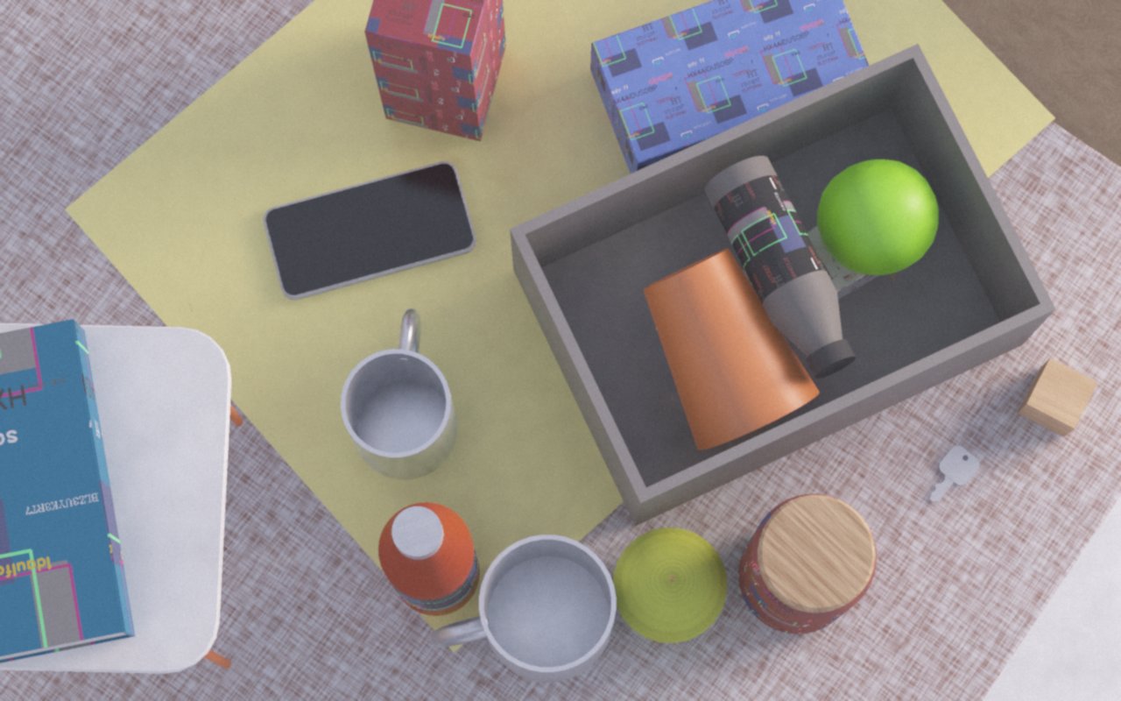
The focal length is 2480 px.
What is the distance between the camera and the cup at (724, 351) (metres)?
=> 1.62 m
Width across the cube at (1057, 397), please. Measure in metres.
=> 0.04 m
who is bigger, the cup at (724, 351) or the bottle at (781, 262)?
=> the bottle
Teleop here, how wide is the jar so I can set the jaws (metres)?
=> 0.08 m
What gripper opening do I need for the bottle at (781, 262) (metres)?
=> 0.05 m
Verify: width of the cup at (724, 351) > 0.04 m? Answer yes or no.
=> yes
